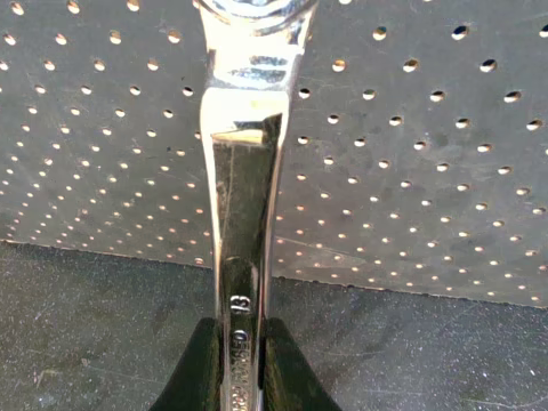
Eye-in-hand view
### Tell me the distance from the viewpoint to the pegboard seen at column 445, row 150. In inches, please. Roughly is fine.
7 inches

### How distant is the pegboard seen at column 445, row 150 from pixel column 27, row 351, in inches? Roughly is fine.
13 inches

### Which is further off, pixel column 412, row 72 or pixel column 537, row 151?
pixel column 537, row 151

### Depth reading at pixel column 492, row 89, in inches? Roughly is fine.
6 inches

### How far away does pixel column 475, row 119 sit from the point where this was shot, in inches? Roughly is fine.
6 inches

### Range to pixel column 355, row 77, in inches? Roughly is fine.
6 inches

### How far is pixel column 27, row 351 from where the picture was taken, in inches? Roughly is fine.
11 inches

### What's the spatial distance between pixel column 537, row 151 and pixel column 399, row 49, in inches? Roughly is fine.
3 inches

